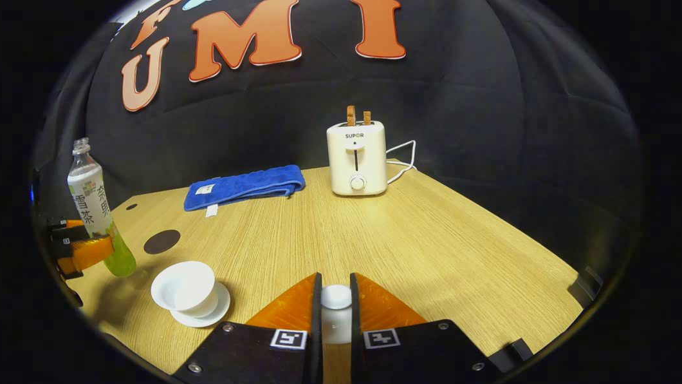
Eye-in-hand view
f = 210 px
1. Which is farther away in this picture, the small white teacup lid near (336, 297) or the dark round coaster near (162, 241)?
the dark round coaster
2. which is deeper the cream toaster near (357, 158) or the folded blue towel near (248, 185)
the folded blue towel
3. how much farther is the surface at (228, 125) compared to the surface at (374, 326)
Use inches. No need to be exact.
18 inches
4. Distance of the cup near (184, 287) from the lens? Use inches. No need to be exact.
5 inches
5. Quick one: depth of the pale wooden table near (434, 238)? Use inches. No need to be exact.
11 inches
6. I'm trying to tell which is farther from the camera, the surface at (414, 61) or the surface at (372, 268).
the surface at (414, 61)
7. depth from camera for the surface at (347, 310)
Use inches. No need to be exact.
4 inches
